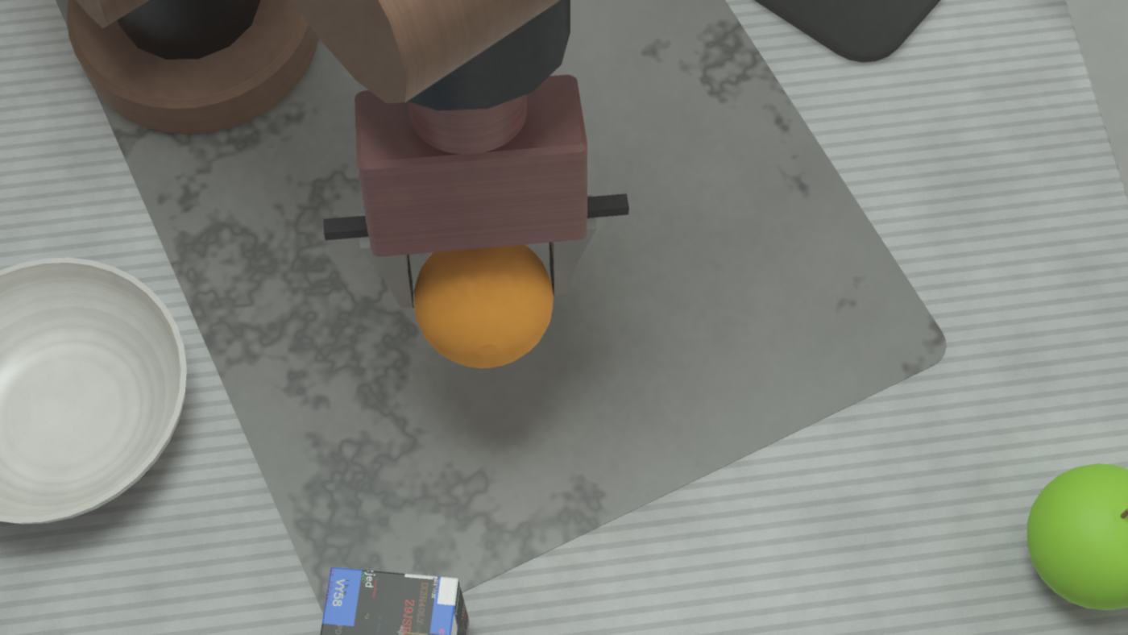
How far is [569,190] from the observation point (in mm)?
654

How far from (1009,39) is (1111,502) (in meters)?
0.314

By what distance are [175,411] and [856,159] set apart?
15.86 inches

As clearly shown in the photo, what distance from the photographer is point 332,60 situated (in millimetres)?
930

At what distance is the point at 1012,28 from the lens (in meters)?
0.936

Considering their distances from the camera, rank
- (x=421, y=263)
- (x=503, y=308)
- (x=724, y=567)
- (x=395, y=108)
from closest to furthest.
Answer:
(x=395, y=108) → (x=503, y=308) → (x=724, y=567) → (x=421, y=263)

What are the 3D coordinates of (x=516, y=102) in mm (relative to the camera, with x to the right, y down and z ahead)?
(-19, -85, 622)

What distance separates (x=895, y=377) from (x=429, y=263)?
275 millimetres

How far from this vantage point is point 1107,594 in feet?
2.448

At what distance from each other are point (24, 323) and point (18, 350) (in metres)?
0.015

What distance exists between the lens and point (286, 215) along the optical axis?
2.910 feet

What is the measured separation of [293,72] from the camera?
0.907 m

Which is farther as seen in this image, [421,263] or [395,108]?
[421,263]

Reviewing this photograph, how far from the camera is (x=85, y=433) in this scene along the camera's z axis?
2.723 ft

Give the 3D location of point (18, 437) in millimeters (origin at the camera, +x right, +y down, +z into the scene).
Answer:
(-288, 63, 830)

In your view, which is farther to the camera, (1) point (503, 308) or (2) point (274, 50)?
(2) point (274, 50)

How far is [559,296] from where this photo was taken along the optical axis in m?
0.864

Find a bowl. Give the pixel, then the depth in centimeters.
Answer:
(81, 386), 84.1 centimeters
